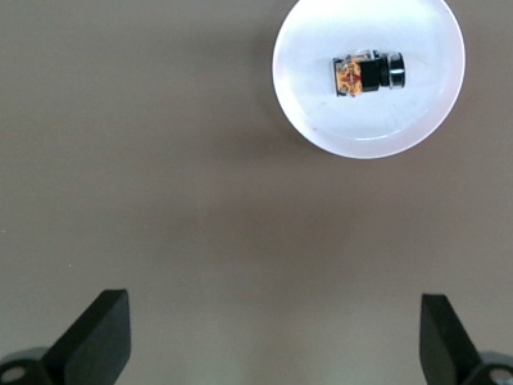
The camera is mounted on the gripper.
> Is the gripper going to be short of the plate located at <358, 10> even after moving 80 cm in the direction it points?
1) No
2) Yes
1
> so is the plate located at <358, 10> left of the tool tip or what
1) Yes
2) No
2
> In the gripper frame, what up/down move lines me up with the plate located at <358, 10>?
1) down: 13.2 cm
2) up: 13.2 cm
2
